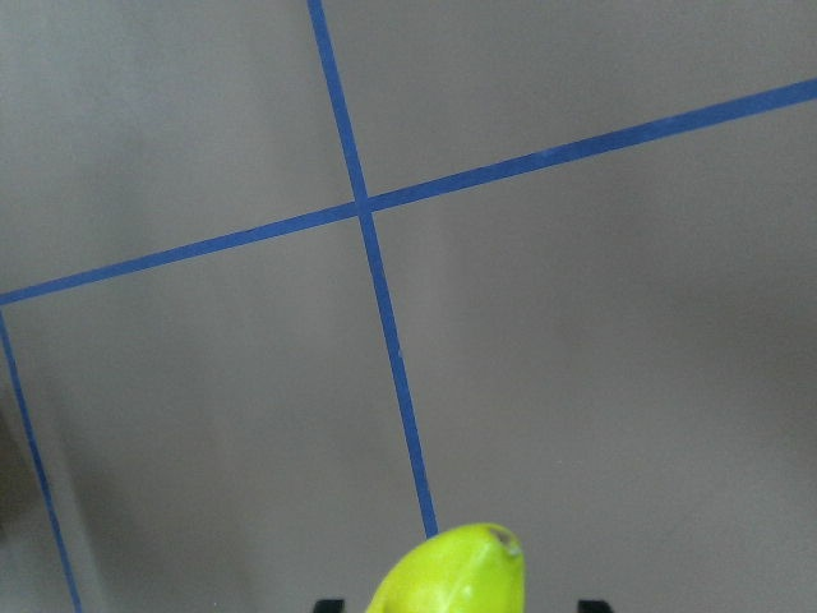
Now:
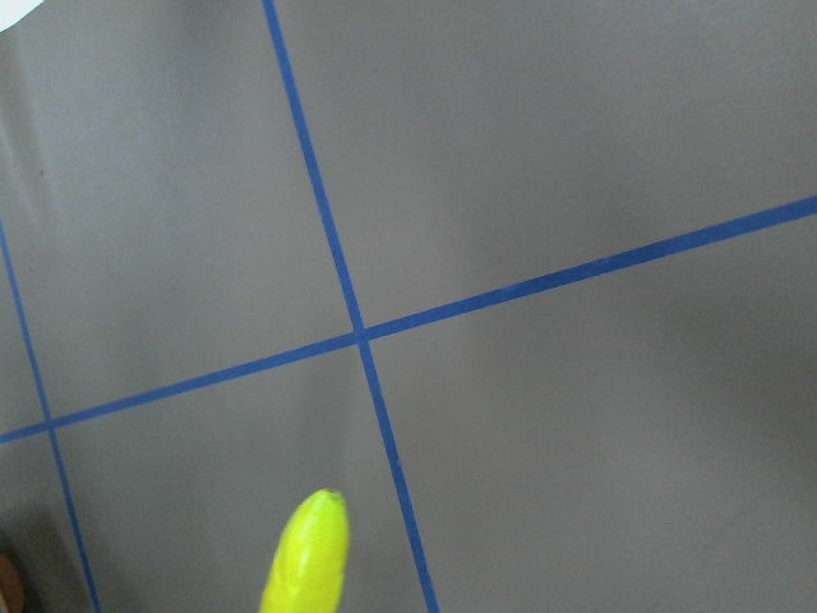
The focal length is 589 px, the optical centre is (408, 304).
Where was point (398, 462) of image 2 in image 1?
[398, 352]
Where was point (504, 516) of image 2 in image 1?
[514, 414]
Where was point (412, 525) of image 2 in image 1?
[408, 421]
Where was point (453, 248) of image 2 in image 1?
[483, 102]
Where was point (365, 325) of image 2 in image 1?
[369, 194]
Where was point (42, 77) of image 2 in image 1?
out of view
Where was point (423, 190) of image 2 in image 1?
[452, 30]
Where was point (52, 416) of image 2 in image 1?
[2, 292]
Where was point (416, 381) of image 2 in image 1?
[426, 259]
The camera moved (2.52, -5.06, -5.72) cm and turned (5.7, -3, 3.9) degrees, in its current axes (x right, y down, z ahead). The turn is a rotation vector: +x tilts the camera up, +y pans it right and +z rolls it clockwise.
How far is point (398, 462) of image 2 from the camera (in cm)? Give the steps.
Same point in image 1: (398, 352)
Lens distortion: small
Corrected for the turn = (398, 352) rotated by (-5.7, 3, -3.9) degrees = (434, 411)
Parallax in y = 411 − 462 = -51 px
Pixels from centre = 411 − 304 = 107 px
Depth = (focal length × move down − pixels from centre × move ahead) / parallax = (589 × (-5.06) − 107 × (-5.72)) / (-51) = (-2980.34 − (-612.04)) / (-51) = -2368.3 / (-51) = 46.4 cm
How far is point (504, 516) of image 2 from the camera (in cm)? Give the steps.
Same point in image 1: (514, 414)
Lens distortion: small
Corrected for the turn = (514, 414) rotated by (-5.7, 3, -3.9) degrees = (559, 469)
Parallax in x = 559 − 504 = 55 px
Pixels from centre = 559 − 408 = 151 px
Depth = (focal length × move right − pixels from centre × move ahead) / parallax = (589 × 2.52 − 151 × (-5.72)) / 55 = (1484.28 − (-863.72)) / 55 = 2348 / 55 = 42.7 cm
